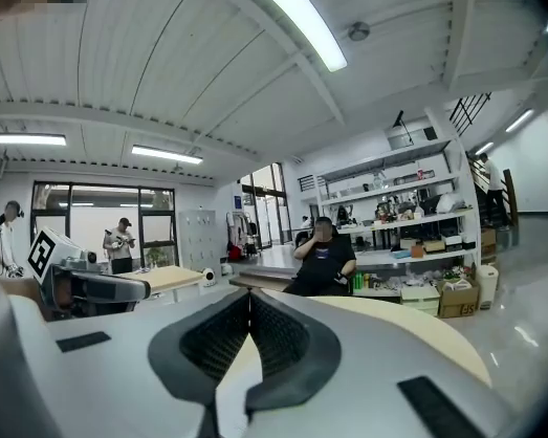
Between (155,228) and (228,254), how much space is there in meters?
2.150

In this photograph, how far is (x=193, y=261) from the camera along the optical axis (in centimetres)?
322.3

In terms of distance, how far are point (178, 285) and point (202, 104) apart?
214.4cm

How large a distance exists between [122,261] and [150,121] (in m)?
2.288

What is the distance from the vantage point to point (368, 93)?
1778 mm

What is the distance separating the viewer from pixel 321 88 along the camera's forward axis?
1505 mm

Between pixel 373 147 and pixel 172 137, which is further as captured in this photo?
pixel 373 147

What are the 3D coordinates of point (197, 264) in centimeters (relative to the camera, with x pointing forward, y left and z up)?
(328.9, 173.7, -107.4)

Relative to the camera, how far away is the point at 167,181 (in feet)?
11.182

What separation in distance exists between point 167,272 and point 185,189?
2.862 meters

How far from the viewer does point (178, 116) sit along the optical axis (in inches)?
65.48

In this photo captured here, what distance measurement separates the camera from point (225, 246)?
14.917 ft

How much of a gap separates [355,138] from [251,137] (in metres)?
5.810

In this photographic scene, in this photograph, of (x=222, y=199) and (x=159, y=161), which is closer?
(x=159, y=161)

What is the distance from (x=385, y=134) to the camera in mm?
5733

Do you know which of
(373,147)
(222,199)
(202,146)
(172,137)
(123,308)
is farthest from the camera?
(373,147)

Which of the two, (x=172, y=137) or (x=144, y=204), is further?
(x=144, y=204)

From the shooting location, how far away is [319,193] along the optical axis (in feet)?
7.057

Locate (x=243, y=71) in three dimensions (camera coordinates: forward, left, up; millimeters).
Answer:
(1266, 273, 1571)

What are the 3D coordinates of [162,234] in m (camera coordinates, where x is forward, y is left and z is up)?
(3.364, 2.774, -0.412)

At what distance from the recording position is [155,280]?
1271 mm

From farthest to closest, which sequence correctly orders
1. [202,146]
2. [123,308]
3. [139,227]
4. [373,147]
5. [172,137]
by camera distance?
1. [373,147]
2. [139,227]
3. [202,146]
4. [172,137]
5. [123,308]

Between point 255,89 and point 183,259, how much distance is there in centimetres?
363.8
